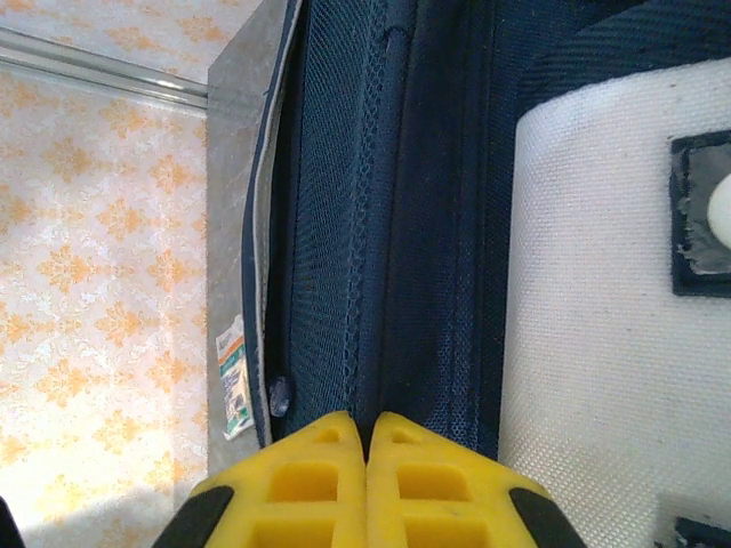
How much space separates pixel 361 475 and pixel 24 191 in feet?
2.12

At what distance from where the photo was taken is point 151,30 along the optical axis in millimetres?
524

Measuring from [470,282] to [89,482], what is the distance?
64.2 centimetres

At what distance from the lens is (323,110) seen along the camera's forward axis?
0.386 feet

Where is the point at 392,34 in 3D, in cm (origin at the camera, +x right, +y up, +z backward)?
(0.5, 5.1, -9.7)

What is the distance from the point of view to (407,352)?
110 millimetres

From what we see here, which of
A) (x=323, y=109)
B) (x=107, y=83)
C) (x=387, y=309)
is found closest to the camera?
(x=387, y=309)

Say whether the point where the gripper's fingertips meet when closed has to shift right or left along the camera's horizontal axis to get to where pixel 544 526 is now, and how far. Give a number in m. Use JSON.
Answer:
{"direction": "right", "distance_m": 0.021}

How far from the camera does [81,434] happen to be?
1.845ft

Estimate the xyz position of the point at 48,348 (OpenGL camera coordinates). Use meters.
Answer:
(-0.397, -0.097, -0.546)

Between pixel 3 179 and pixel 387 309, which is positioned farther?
pixel 3 179

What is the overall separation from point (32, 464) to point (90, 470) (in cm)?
6.4

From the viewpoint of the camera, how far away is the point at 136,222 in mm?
615

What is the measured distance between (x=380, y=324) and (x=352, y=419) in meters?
0.02

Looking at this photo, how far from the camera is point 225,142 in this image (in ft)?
1.80

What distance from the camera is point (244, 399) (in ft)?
1.52

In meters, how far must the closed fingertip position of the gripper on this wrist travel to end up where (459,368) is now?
0.04

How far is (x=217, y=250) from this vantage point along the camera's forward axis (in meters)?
0.56

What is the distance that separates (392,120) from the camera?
96 mm

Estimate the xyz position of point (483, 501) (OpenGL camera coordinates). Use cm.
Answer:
(1.5, -3.1, -6.0)

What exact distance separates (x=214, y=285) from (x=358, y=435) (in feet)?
1.75

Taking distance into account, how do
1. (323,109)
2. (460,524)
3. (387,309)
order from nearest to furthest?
(460,524)
(387,309)
(323,109)

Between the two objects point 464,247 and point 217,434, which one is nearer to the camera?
point 464,247

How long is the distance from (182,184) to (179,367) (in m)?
0.27

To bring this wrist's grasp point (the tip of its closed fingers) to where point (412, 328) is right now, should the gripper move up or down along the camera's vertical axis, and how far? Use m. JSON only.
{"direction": "up", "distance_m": 0.021}

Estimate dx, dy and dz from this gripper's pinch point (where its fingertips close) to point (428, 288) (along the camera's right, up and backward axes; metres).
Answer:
(0.015, 0.030, -0.024)

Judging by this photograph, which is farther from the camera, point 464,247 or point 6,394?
point 6,394
